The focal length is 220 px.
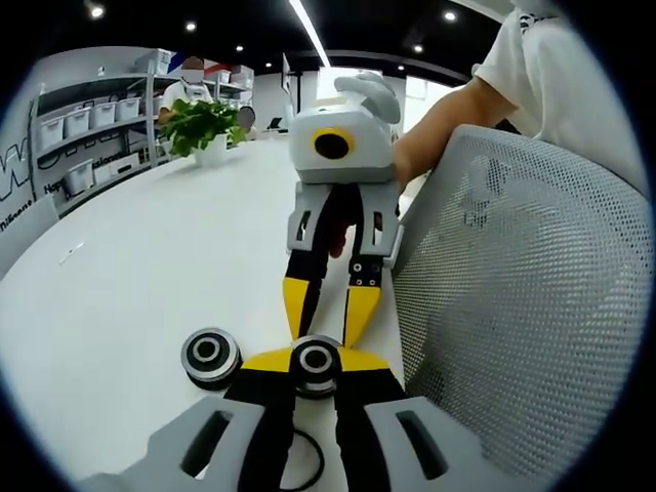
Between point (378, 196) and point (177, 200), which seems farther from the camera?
point (177, 200)

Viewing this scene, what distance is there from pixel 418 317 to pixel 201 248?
26.8 cm

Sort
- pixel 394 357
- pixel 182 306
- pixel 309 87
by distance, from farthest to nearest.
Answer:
pixel 309 87
pixel 182 306
pixel 394 357

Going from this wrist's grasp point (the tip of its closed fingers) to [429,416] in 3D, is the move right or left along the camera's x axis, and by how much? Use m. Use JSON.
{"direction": "right", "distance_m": 0.029}

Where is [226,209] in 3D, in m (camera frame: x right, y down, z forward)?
(-0.178, -0.074, 0.358)

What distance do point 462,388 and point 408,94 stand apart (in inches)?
225.33

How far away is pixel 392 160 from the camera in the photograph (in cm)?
14.2

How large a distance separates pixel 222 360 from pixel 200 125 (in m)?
0.81

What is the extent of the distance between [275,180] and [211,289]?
38.5 cm

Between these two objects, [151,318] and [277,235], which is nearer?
[151,318]

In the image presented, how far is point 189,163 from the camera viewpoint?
2.932 feet

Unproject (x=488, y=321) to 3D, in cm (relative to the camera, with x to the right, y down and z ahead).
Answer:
(11.4, 4.9, 11.5)

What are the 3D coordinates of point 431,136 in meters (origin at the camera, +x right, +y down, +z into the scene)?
(0.135, -0.146, 0.227)

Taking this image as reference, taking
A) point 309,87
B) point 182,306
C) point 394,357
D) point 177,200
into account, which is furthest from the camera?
point 309,87

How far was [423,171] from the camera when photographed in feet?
0.80

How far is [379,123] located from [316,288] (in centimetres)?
12.7

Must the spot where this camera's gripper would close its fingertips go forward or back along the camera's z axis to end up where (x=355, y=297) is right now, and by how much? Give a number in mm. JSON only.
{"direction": "forward", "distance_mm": 28}

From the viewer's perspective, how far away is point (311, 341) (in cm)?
12.8

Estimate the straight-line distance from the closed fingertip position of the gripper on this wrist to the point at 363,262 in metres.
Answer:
0.07

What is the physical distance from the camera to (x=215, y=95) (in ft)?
8.10

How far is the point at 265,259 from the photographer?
23.8 centimetres

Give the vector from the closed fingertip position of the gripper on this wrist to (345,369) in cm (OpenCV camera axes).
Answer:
(0.6, -0.7, -3.1)

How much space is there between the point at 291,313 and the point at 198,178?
2.063 feet

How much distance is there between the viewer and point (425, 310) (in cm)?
18.4

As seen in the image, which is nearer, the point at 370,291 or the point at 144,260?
the point at 370,291

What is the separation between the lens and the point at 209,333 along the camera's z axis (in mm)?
129

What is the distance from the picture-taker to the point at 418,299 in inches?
7.88
